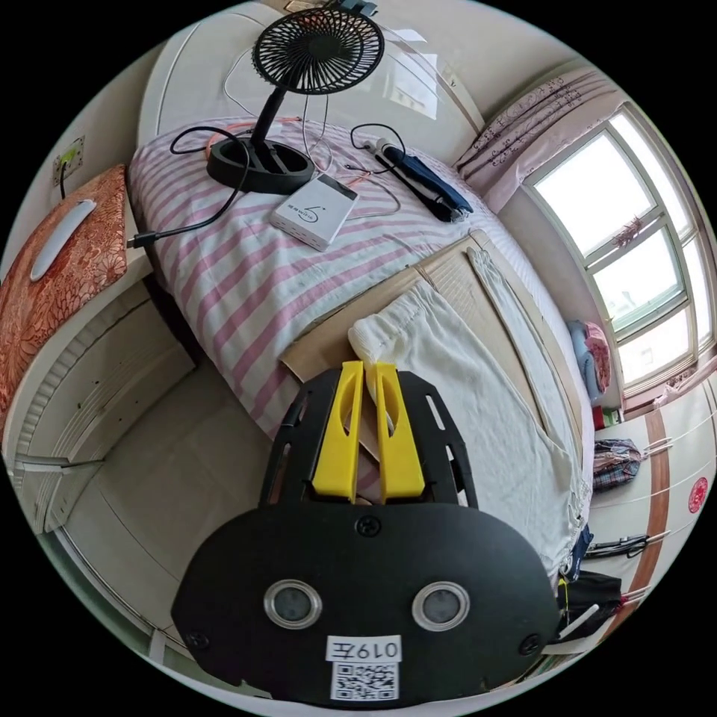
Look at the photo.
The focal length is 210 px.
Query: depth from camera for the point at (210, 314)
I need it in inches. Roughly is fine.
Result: 10
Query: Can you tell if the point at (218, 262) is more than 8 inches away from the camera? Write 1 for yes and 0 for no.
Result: 1
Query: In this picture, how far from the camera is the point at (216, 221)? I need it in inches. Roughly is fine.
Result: 10
